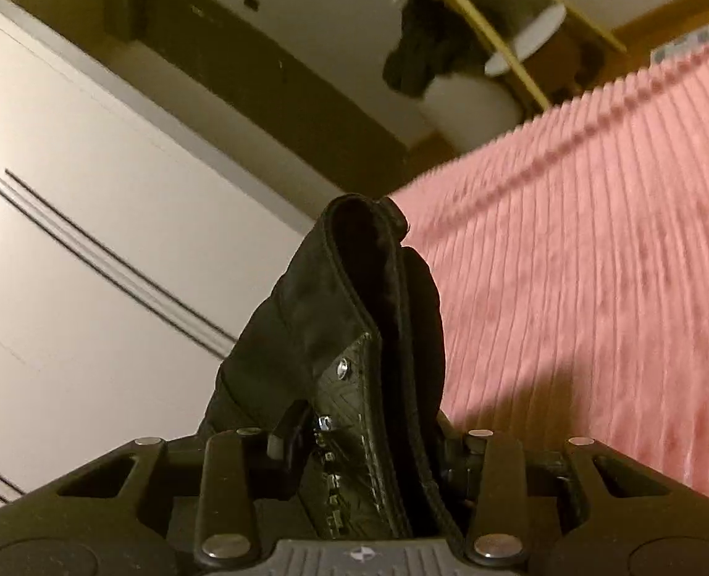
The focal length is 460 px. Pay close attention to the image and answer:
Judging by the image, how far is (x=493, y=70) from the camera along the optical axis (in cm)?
142.1

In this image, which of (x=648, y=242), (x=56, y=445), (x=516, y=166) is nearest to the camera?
(x=648, y=242)

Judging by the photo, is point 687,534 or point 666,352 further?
point 666,352

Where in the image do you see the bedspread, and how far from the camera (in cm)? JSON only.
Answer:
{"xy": [666, 281], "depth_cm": 18.7}

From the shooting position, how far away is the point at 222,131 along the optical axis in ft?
8.671

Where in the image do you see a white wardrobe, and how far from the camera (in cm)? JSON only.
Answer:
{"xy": [17, 232], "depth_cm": 115.0}

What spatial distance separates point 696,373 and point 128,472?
0.650 ft

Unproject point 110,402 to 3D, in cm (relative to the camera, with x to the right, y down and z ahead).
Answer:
(-74.8, 34.1, 123.5)

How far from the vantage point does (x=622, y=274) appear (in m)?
0.215

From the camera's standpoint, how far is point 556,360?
0.734 feet

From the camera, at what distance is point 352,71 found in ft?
7.517

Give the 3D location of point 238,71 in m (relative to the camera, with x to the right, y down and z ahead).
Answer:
(-0.700, -1.307, 2.498)

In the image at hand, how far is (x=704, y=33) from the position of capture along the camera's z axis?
38.46 inches

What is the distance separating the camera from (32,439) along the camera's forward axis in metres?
1.103

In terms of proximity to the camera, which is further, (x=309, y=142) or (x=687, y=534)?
(x=309, y=142)

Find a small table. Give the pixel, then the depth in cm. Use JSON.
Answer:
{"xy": [487, 32], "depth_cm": 125.5}

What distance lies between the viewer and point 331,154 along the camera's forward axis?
2608 mm

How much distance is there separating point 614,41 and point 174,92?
95.89 inches

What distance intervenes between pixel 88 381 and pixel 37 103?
3.091 ft

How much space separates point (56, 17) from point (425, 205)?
282.2 centimetres
